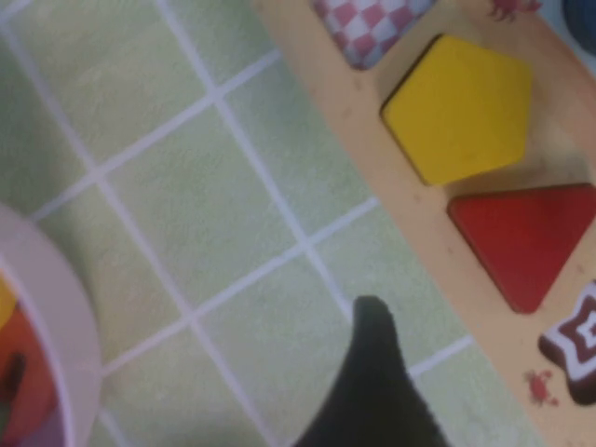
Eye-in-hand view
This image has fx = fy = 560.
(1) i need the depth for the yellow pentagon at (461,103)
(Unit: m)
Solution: 0.143
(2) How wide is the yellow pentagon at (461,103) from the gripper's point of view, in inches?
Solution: 1.4
